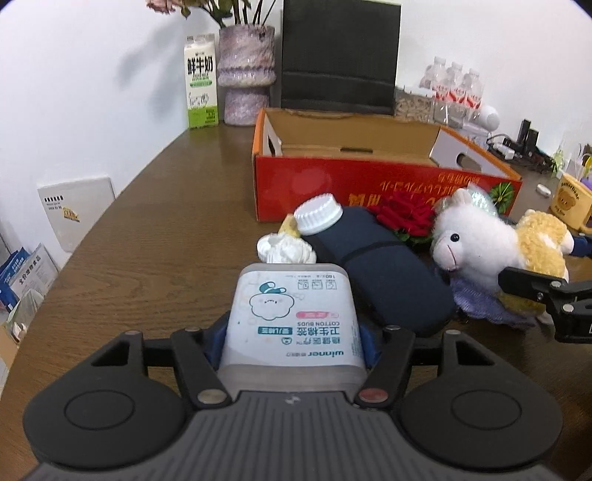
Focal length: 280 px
pixel (269,365) or pixel (523,209) farther away = pixel (523,209)
pixel (254,283) camera distance = 13.6 cm
farther from viewpoint pixel (488,312) vs pixel (370,182) = pixel (370,182)
depth of pixel (113,72) = 54.5 cm
3D dist pixel (488,312) to pixel (269,365) = 17.7 cm
